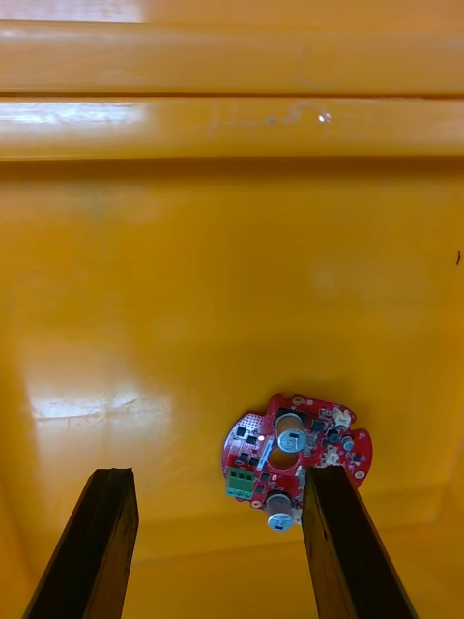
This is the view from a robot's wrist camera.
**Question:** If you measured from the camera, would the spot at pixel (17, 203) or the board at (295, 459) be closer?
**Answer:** spot at pixel (17, 203)

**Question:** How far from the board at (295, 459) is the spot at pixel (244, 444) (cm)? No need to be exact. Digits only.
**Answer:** 4

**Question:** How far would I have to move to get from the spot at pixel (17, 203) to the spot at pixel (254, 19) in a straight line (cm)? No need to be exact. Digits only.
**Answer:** 12

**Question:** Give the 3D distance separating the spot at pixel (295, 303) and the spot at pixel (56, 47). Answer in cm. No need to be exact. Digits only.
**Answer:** 15

